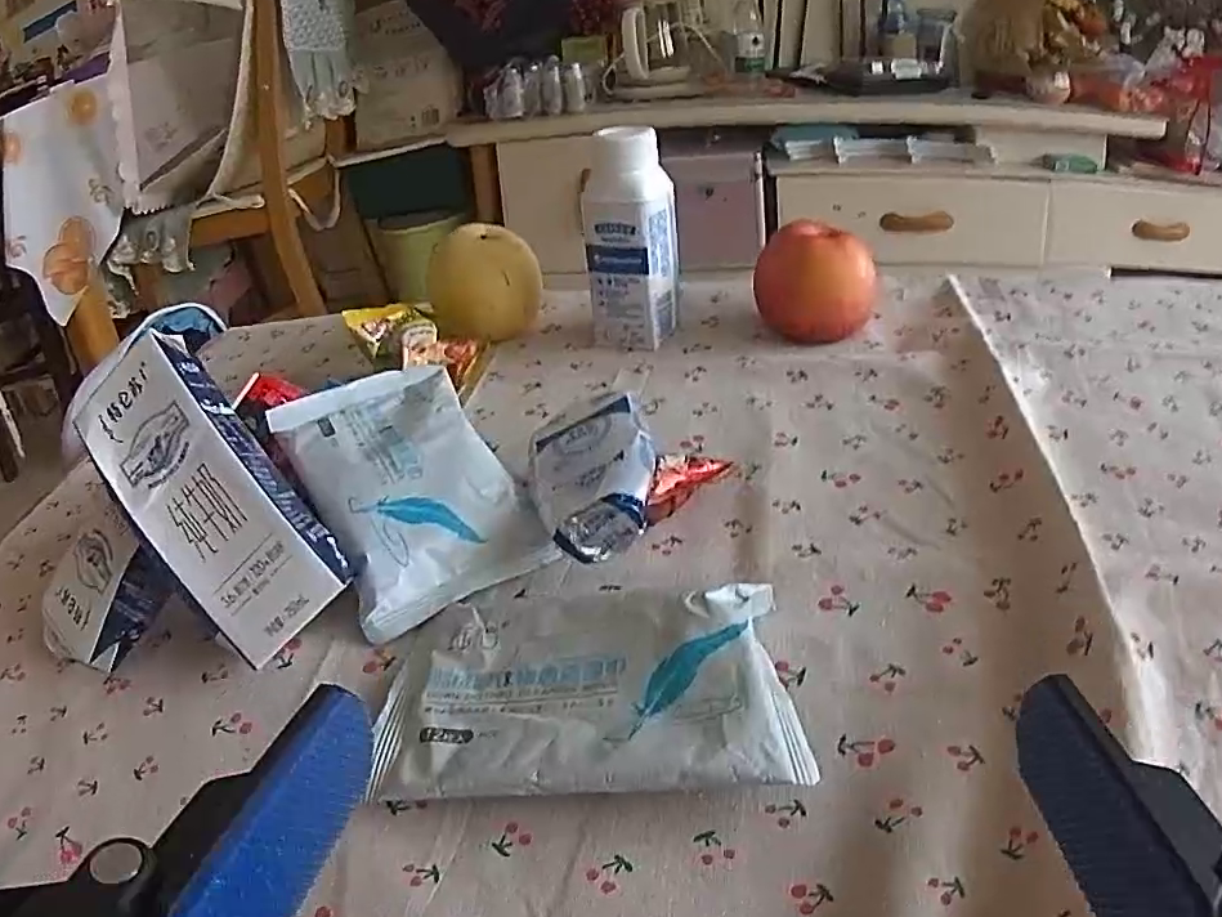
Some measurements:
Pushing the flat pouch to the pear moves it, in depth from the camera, farther
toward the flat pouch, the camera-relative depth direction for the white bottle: closer
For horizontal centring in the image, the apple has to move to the left.
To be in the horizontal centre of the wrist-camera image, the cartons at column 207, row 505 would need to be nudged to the right.
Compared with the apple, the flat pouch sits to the left in the photo.
